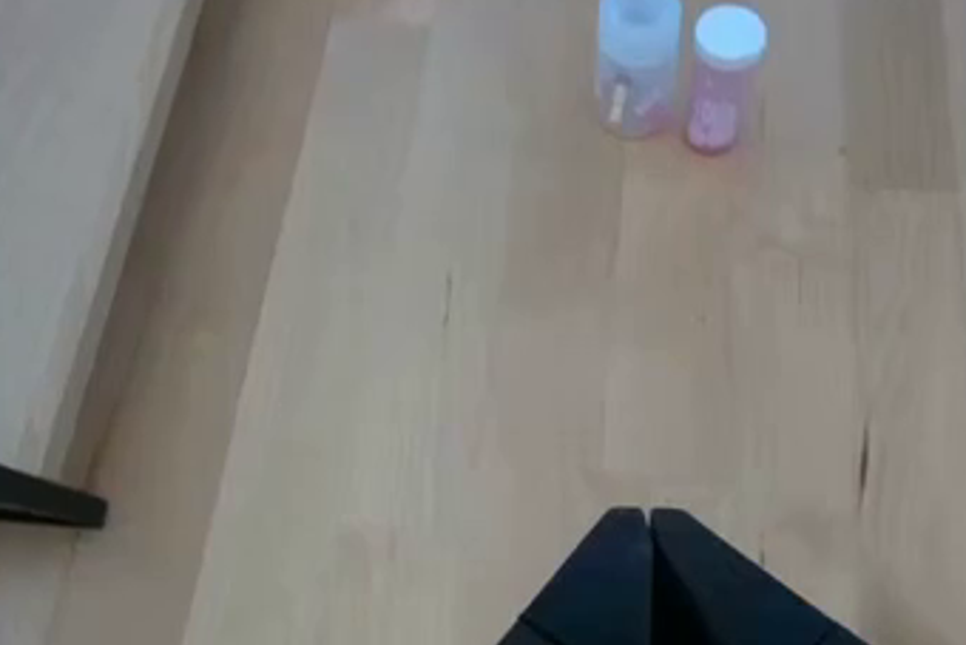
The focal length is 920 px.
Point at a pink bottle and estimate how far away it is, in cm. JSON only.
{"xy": [728, 32], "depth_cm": 34.2}
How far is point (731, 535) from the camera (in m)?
0.336
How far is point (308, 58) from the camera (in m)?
0.419
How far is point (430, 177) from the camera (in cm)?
39.4
